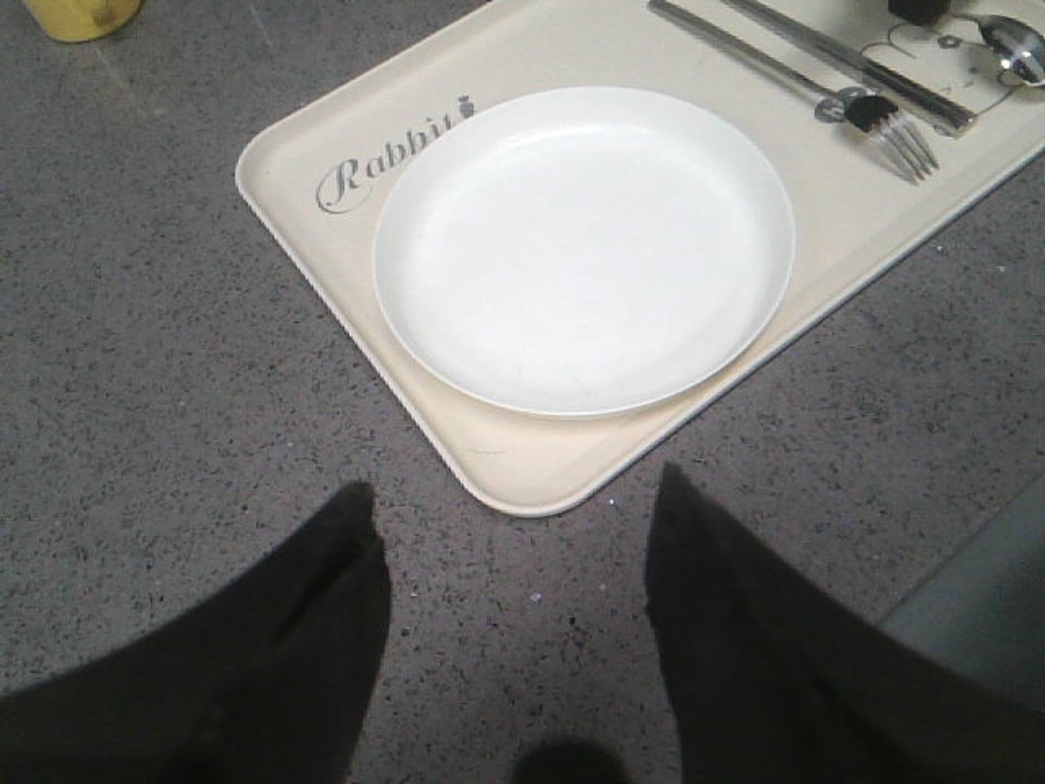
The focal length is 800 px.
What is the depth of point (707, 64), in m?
0.42
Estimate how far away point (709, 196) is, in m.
0.37
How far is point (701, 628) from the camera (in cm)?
10.0
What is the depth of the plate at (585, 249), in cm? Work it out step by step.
True size ≈ 18.1 cm
Opposite edges: (374, 251), (794, 251)
Size in pixels = 794 − 374 = 420 px
Distance from the camera = focal length × true size / size in pixels = 800 × 18.1 / 420 = 34.5 cm
